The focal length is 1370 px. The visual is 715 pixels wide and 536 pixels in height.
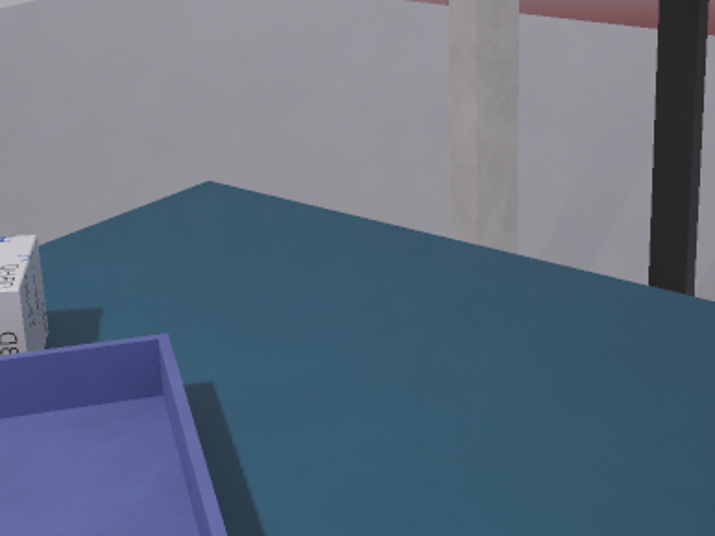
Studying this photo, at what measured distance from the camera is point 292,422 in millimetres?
676

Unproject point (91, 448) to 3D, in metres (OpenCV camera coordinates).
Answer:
(-0.126, 0.085, 0.648)

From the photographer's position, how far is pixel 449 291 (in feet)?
2.691

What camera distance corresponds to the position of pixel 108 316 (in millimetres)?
802

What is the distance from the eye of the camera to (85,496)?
0.609 meters

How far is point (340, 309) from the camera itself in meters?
0.800

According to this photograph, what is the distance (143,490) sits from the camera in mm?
612

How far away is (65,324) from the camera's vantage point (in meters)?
0.794

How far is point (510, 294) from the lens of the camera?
0.812m

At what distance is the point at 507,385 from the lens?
70.4 centimetres
